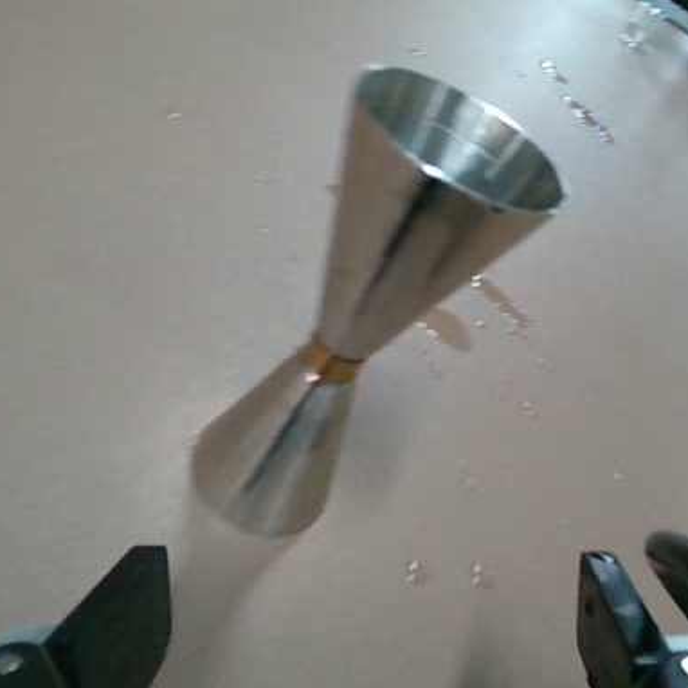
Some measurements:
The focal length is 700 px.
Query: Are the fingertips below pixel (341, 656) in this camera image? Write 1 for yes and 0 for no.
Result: 0
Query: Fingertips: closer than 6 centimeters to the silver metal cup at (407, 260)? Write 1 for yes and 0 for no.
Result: 0
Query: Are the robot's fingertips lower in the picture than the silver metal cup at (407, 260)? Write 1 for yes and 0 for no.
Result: 1
